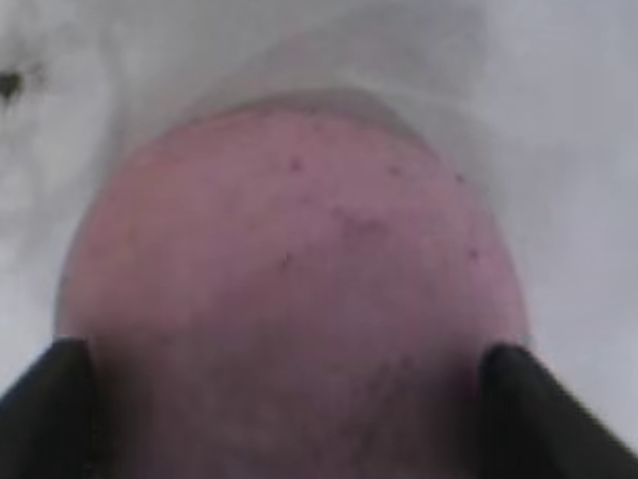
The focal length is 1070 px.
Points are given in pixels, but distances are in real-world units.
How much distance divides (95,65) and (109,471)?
75mm

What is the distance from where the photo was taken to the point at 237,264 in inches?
4.72

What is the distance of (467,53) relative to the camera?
16.8 cm

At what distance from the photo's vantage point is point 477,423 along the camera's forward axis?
0.406 ft

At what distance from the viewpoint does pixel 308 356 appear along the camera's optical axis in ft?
0.383

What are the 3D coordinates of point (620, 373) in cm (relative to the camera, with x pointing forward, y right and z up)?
(19.5, 5.3, -2.3)

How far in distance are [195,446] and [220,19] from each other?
0.076 metres

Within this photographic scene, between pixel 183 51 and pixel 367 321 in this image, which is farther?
pixel 183 51

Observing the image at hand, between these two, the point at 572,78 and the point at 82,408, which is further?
the point at 572,78

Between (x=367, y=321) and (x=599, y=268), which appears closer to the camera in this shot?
(x=367, y=321)

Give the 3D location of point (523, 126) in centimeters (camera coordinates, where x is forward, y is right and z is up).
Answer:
(17.4, 3.3, 1.8)

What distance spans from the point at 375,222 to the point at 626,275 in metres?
0.076

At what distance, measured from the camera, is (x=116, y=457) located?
0.390ft

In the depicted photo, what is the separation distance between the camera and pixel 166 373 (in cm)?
11.7

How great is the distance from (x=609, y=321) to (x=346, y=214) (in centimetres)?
8.3

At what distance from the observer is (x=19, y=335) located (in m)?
0.195

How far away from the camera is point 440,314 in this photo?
0.124 m

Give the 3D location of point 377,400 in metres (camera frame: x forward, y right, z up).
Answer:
(0.117, 0.006, -0.017)

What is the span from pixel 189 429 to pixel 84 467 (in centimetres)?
1.2

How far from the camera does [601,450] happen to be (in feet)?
0.326
